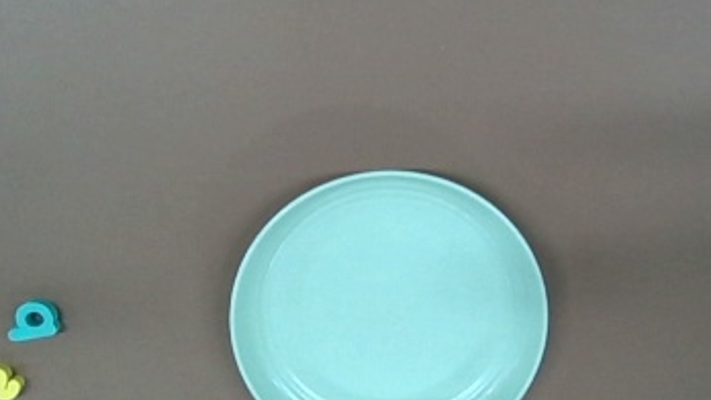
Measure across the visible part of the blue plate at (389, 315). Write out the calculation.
Actual span ≈ 19.6 cm
Edge pixels: (231, 318), (546, 318)
Span in the image = 546 - 231 = 315 px
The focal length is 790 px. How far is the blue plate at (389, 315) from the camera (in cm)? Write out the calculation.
Depth = focal length × actual span / span in the image = 790 × 19.6 / 315 = 49.2 cm
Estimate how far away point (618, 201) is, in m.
0.503
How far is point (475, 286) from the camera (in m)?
0.510
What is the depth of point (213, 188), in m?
0.494
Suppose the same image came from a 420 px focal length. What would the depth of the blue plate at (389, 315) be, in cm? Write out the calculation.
Depth = focal length × actual span / span in the image = 420 × 19.6 / 315 = 26.1 cm
